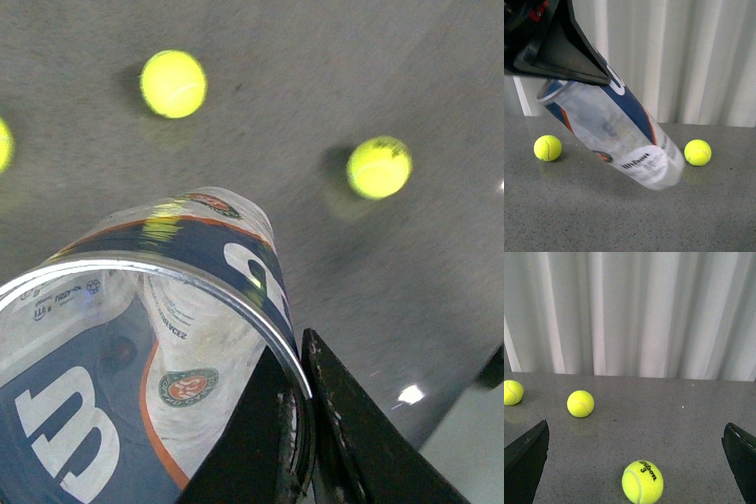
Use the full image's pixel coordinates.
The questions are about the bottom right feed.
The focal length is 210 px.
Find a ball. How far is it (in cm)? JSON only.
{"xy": [641, 482], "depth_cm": 31.2}
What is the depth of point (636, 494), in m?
0.312
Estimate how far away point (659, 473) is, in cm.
33.6
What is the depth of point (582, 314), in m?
0.652
